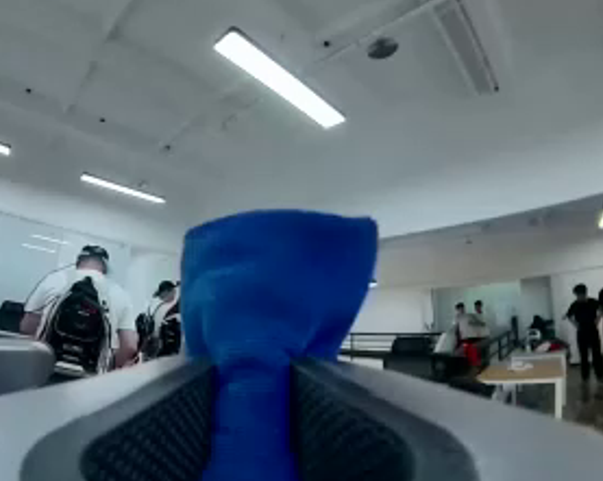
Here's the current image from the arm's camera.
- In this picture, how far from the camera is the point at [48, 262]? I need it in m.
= 4.10
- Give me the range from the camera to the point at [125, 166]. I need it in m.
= 4.99
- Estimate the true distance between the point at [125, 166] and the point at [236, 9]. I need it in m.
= 3.67
